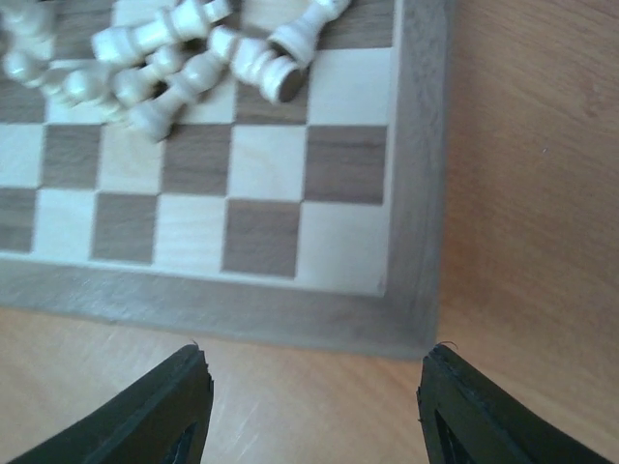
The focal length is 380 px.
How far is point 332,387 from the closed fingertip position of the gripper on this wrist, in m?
0.075

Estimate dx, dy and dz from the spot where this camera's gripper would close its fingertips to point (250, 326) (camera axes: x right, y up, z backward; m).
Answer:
(-0.024, -0.003, -0.050)

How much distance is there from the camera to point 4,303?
0.168 metres

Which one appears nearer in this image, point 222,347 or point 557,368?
point 557,368

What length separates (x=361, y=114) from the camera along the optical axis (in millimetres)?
143

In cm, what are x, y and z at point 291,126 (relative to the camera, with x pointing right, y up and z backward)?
(-0.7, 4.1, -14.8)

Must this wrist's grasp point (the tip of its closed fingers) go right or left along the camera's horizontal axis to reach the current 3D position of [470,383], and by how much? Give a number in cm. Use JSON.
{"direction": "right", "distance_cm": 2.8}

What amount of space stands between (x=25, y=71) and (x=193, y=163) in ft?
0.242

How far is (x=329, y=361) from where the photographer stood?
6.43 inches

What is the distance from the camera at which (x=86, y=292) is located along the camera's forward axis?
0.527 feet

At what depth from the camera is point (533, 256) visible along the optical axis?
15.0 centimetres

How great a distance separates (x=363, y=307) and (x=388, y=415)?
5.4cm

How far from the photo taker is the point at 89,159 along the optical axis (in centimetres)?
16.5

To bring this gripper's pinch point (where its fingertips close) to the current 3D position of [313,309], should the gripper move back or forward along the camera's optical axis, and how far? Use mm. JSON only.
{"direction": "forward", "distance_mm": 46}

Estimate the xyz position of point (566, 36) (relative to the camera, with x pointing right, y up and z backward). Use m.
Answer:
(0.104, 0.079, -0.153)

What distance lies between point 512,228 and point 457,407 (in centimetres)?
10.4

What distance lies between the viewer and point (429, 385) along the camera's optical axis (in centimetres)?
8.6

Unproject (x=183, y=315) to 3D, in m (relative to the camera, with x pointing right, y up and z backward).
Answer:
(-0.051, -0.034, -0.151)

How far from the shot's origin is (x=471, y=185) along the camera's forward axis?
156mm

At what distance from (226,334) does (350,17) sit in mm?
132

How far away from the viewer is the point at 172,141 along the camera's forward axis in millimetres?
158

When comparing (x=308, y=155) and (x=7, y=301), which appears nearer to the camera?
(x=308, y=155)

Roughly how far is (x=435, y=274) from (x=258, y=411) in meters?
0.100

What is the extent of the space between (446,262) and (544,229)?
0.040 metres

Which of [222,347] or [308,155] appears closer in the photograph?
[308,155]
